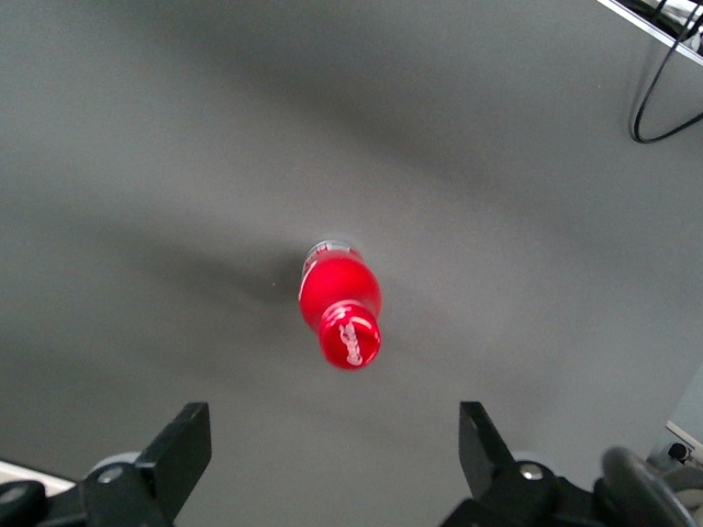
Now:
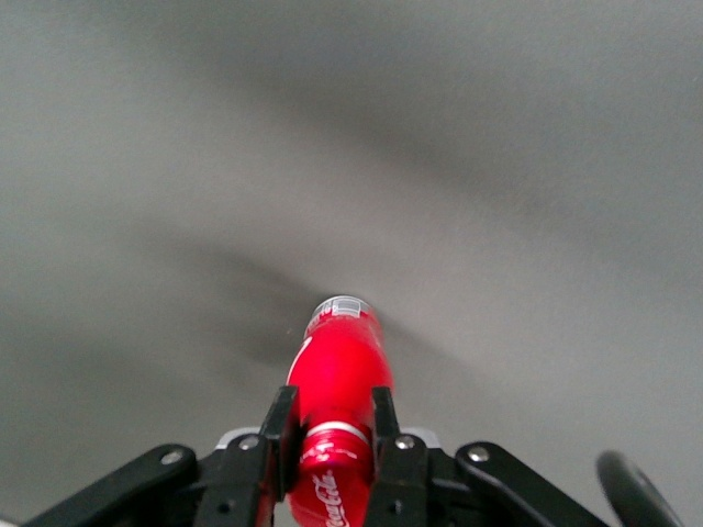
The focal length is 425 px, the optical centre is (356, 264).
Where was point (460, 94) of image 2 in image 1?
[420, 88]
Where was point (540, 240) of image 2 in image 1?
[482, 210]
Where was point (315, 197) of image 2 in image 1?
[299, 169]
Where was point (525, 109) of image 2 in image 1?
[471, 102]
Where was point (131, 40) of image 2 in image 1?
[140, 26]
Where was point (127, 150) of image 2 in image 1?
[135, 123]
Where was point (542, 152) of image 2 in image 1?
[484, 138]
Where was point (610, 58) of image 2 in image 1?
[537, 65]
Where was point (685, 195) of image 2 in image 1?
[593, 177]
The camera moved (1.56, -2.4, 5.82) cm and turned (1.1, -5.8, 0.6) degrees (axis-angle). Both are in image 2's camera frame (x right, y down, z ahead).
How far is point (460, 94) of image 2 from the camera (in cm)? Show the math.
Same point in image 1: (420, 88)
Lens distortion: small
With the camera's turn undone = (420, 88) rotated by (-1.1, 5.8, -0.6) degrees = (462, 93)
Parallax in x = 462 - 460 = 2 px, too small to triangulate
Estimated depth ~ 28.0 cm
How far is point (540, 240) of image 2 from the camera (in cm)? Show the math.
Same point in image 1: (482, 210)
Lens distortion: small
With the camera's turn undone = (482, 210) rotated by (-1.1, 5.8, -0.6) degrees = (530, 215)
Parallax in y = 215 - 240 = -25 px
Pixels from centre = 215 - 264 = -49 px
Depth = (focal length * move down - pixels from centre * move ahead) / parallax = (425 * (-2.4) - (-49) * 5.82) / (-25) = (-1020 - (-285.18)) / (-25) = -734.82 / (-25) = 29.4 cm
